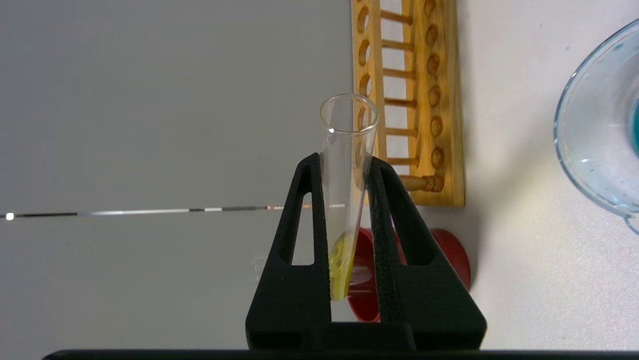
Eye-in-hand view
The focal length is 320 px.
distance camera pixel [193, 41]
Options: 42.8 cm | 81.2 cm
42.8 cm
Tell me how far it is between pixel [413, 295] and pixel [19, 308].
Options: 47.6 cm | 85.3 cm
47.6 cm
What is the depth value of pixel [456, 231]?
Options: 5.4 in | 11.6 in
11.6 in
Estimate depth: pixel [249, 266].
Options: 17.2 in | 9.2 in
17.2 in
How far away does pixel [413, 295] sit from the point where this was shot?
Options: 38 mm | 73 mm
73 mm
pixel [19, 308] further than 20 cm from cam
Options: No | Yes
Yes
